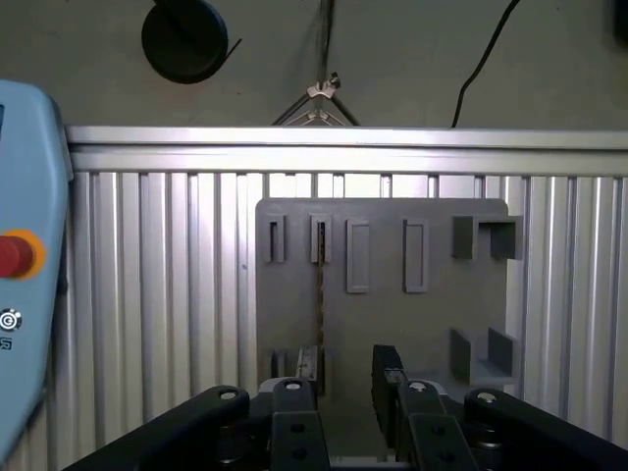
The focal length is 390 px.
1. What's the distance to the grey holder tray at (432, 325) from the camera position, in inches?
12.5 in
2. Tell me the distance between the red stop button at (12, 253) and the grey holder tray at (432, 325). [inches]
12.4 in
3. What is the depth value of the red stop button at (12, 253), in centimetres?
26.3 cm
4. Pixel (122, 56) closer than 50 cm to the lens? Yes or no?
no
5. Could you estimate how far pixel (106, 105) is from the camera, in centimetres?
109.8 cm
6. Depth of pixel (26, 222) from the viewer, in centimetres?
27.9 cm
